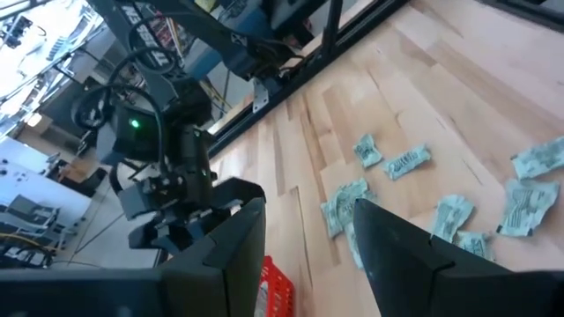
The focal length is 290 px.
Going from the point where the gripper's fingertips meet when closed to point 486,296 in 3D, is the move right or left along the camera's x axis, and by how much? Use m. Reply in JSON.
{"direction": "right", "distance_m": 0.023}

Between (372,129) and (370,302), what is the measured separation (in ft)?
0.772

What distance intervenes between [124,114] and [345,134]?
305 millimetres

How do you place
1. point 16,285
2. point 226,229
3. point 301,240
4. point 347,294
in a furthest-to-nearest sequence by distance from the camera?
1. point 301,240
2. point 347,294
3. point 226,229
4. point 16,285

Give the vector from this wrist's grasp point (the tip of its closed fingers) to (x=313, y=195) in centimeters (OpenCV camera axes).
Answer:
(3.2, 3.2, 31.2)

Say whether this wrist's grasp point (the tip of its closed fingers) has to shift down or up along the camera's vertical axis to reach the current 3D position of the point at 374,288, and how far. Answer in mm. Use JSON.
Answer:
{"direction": "down", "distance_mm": 21}

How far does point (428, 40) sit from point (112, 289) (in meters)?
0.518

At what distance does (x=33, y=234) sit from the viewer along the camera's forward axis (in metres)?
3.995

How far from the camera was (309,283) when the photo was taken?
1.109ft

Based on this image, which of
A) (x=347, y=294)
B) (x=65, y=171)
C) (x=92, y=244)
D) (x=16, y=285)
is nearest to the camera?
(x=16, y=285)

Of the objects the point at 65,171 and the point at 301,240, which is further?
the point at 65,171

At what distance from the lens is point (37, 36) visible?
3.640 m

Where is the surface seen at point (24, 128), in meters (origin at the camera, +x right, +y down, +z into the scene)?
(-3.753, -0.475, 4.071)

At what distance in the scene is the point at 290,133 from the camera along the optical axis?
56.3 cm

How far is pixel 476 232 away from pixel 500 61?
8.55 inches

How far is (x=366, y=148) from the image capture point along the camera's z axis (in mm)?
394

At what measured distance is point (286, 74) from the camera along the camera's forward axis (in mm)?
666

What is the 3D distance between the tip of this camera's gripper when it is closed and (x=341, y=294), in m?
0.235

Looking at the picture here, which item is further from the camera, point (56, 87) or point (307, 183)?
point (56, 87)

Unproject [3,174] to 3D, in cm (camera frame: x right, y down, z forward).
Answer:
(-387.1, 19.0, 390.2)

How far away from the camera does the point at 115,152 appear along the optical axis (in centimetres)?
30.6

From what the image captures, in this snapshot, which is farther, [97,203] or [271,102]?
[97,203]

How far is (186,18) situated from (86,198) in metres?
5.050

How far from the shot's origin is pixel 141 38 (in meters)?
0.385

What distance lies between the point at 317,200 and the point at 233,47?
0.358m

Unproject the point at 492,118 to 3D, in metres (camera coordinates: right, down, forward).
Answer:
(0.221, -0.045, 0.301)

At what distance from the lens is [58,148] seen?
4.285 meters
